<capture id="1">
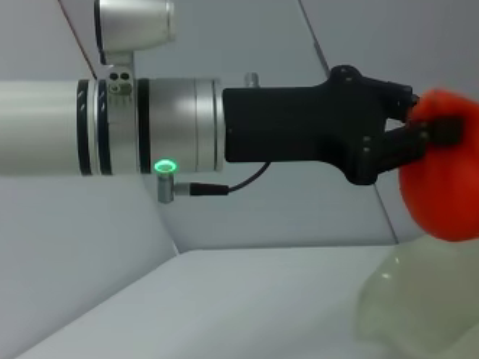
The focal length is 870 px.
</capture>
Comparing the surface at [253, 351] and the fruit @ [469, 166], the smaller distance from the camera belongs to the fruit @ [469, 166].
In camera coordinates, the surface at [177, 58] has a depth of 98 centimeters.
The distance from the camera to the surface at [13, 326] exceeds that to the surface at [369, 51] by 25 centimeters.
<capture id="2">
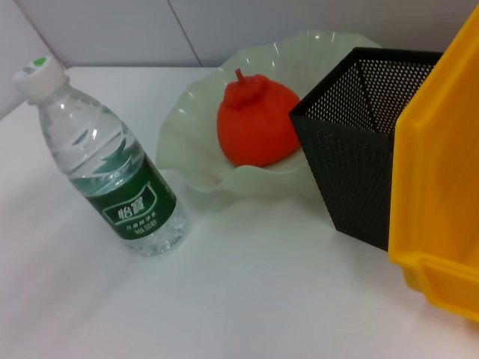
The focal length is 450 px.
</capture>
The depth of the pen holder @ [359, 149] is 25 centimeters.
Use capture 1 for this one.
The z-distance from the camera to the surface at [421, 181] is 50 centimeters.
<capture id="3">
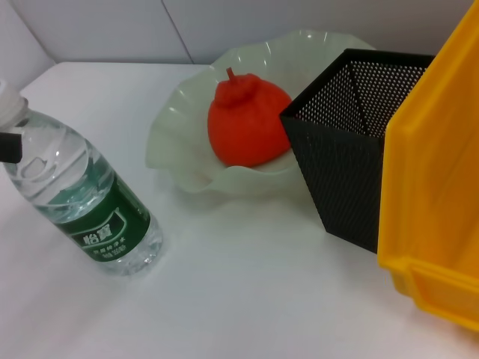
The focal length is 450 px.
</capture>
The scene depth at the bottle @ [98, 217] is 32 centimeters.
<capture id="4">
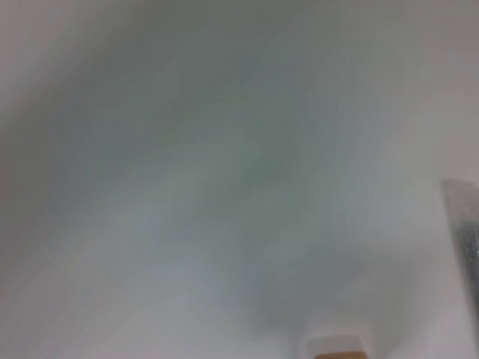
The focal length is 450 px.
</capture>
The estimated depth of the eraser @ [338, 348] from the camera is 20 centimeters.
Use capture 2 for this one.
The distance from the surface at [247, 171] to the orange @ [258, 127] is 8 centimeters.
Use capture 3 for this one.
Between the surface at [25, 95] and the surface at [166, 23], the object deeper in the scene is the surface at [25, 95].
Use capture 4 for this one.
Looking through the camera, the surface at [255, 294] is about 21 centimeters away.
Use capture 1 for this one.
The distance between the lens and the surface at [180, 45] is 97 centimeters.
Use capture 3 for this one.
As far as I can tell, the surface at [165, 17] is 62 centimeters from the camera.
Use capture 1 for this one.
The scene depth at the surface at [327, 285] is 82 centimeters.
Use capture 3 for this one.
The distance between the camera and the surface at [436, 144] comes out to 22 centimeters.
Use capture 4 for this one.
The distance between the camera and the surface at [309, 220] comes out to 21 centimeters.
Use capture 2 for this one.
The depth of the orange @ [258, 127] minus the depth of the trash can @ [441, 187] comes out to 16 centimeters.
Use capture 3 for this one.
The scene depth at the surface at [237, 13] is 55 centimeters.
